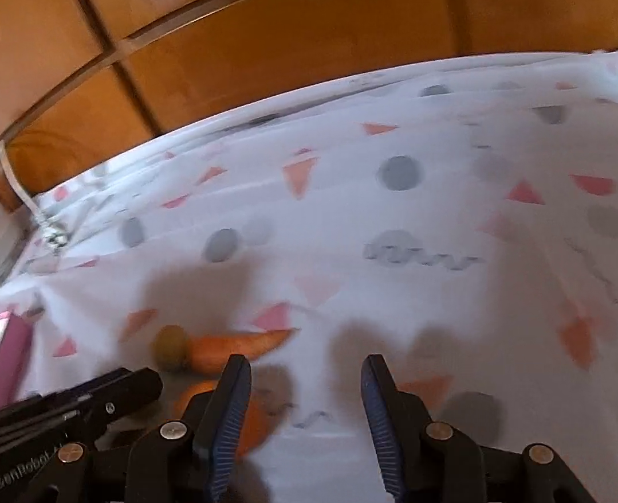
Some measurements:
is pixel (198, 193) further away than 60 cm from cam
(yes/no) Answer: No
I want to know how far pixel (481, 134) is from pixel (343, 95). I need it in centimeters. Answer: 16.8
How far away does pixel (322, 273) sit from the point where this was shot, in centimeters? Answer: 21.0
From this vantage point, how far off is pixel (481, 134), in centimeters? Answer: 22.3
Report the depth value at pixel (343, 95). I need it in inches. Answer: 13.5
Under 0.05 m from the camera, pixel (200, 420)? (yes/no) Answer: No
